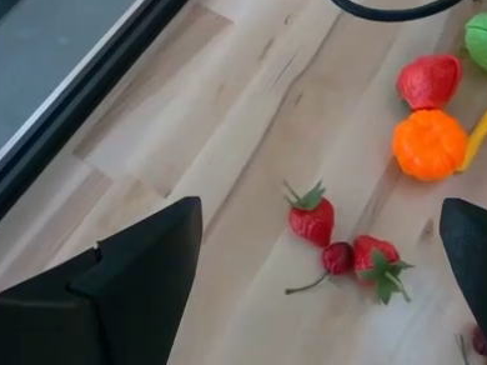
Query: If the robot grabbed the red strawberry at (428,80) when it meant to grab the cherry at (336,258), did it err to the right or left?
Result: Right.
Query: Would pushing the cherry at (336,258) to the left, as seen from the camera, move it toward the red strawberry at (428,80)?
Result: No.
